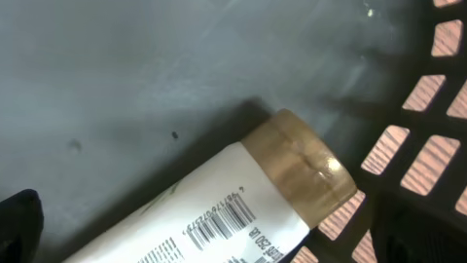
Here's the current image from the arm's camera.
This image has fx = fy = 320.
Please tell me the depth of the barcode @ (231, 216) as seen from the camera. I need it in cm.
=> 11.9 cm
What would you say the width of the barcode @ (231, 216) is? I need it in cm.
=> 1.2 cm
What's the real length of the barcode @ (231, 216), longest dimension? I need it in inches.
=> 0.9 in
